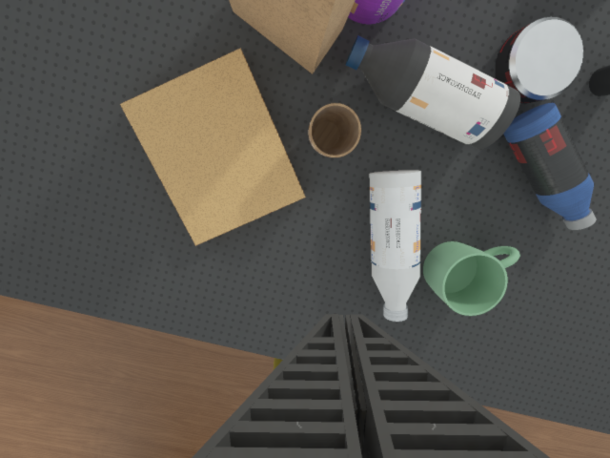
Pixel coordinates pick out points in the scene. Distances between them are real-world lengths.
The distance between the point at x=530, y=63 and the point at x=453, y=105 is 11 centimeters.
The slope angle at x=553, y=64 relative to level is 0 degrees.
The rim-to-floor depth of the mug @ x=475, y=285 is 6 centimeters.
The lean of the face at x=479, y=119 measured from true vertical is 62 degrees.
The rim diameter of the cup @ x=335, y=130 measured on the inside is 5 centimeters.
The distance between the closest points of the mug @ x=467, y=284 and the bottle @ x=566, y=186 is 6 centimeters.
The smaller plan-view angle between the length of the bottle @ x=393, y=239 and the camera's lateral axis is 86 degrees.
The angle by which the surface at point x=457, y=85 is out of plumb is 86 degrees.
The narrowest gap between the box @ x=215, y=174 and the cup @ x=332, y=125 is 3 centimeters.
